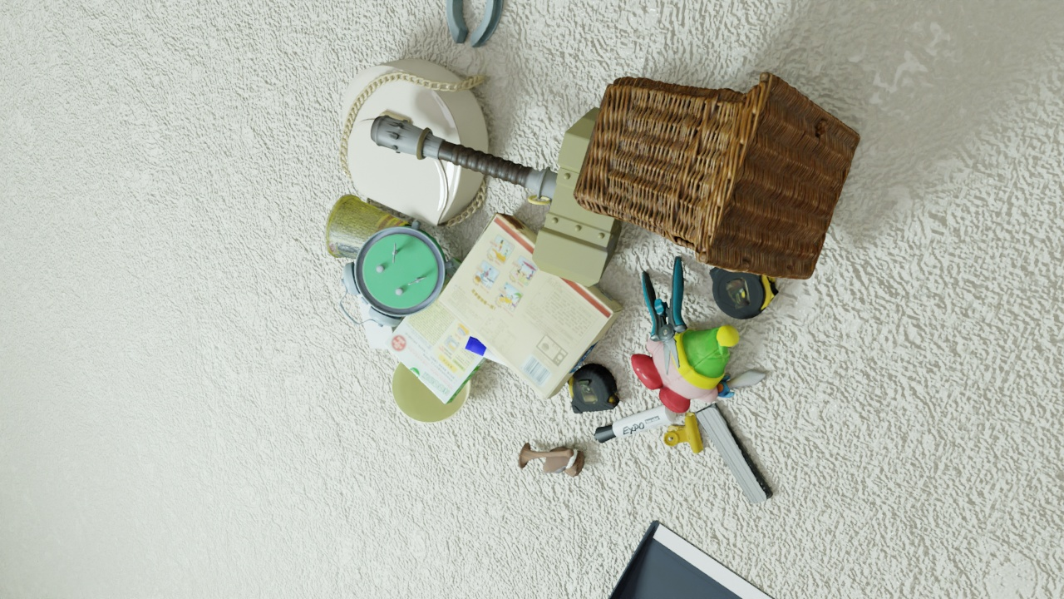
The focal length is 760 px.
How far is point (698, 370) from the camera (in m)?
0.86
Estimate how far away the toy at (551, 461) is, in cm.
109.7
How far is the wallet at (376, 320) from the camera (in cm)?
121.7
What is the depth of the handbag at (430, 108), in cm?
104.5
